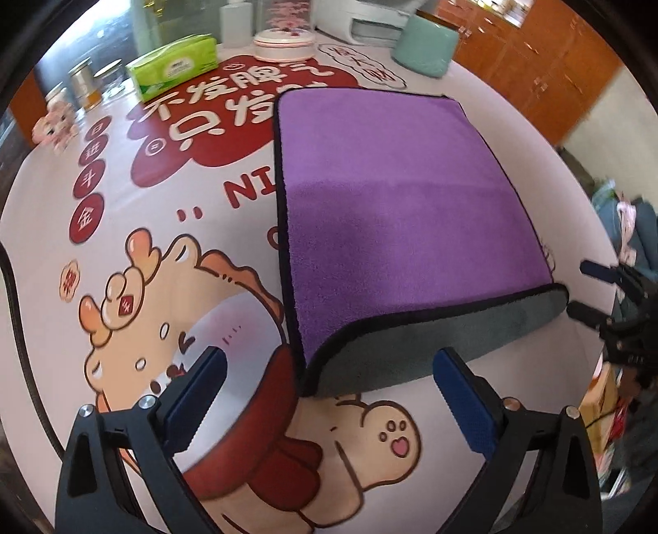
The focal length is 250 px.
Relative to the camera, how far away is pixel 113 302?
0.473 feet

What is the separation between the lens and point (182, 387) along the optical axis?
76mm

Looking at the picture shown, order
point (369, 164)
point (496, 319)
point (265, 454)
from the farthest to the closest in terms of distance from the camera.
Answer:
point (369, 164)
point (496, 319)
point (265, 454)

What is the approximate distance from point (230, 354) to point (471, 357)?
17.1 centimetres

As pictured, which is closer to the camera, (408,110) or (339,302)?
(339,302)

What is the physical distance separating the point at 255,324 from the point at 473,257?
0.606 feet

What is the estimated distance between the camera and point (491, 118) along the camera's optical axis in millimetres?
324

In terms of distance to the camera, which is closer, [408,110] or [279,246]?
[279,246]

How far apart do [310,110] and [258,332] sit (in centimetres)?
23.4

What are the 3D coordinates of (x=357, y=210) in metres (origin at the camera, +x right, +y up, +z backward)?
(0.024, 0.053, -0.192)

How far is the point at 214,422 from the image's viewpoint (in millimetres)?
131

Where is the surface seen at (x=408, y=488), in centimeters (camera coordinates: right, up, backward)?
(5.9, -15.1, -12.8)

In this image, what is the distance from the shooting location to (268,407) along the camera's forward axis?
140 mm

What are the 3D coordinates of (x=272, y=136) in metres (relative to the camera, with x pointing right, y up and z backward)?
(-0.054, 0.140, -0.218)

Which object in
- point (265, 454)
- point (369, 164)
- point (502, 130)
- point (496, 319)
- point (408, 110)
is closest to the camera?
point (265, 454)

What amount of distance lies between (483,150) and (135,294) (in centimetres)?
41.6

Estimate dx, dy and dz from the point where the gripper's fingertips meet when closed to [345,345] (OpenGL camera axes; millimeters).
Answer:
(10, -3, -7)

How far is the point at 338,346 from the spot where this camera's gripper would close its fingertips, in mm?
9

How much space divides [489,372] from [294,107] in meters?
0.32

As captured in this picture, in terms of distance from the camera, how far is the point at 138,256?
160 millimetres

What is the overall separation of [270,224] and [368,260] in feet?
0.25

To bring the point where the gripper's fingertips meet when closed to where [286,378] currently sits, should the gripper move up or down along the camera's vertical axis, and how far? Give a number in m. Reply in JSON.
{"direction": "down", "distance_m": 0.028}

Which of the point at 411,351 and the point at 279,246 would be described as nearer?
the point at 411,351

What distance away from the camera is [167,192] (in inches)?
7.20

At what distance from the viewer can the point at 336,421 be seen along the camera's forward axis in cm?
14.3

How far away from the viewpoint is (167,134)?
0.685 ft

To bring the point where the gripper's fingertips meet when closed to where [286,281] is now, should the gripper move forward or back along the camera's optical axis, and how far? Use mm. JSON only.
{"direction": "forward", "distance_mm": 36}
